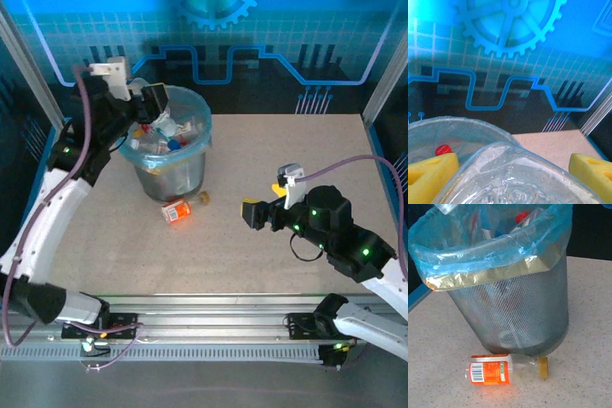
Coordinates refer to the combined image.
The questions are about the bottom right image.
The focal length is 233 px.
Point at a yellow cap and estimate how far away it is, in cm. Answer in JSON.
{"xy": [542, 366], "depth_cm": 42.5}
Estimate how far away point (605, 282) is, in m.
0.588
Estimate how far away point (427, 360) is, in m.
0.570
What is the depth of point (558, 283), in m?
0.390
